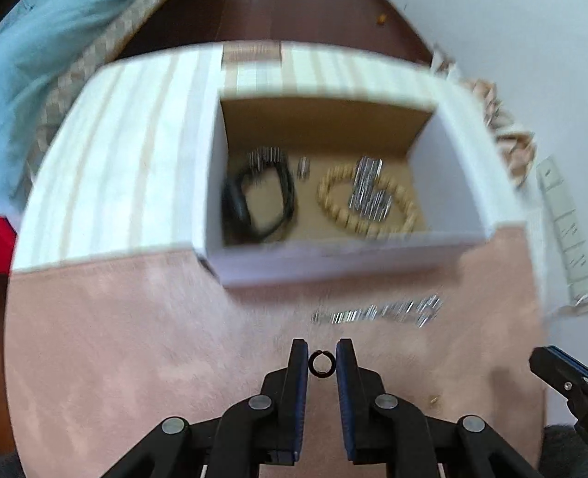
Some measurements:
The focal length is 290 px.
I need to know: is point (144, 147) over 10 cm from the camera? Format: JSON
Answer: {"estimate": true}
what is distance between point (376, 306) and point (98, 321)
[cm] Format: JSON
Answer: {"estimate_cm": 21.9}
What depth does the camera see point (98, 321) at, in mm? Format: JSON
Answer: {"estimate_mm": 179}
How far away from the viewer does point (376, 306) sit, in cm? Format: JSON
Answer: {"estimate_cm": 20.0}
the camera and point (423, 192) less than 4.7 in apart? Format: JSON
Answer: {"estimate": false}
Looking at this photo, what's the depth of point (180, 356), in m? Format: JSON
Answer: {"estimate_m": 0.177}
